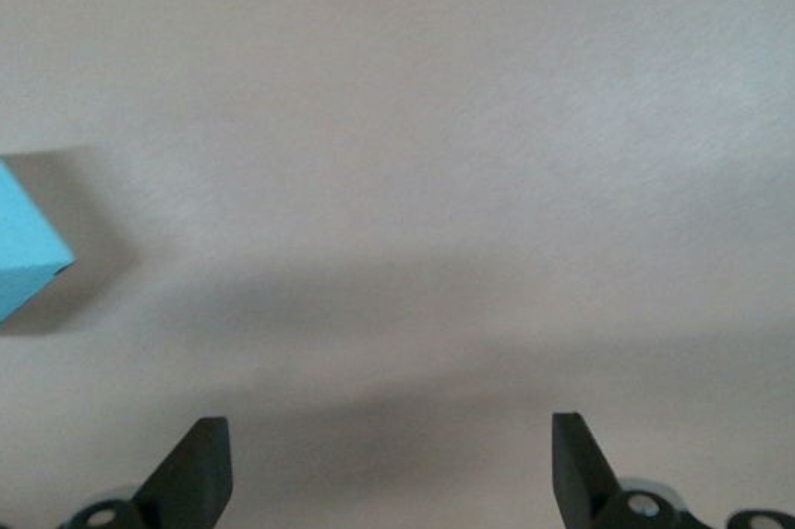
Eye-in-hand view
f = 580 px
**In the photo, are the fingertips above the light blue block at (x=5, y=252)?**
no

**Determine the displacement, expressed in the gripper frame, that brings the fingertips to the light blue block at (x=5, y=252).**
left 155mm / up 37mm / forward 67mm

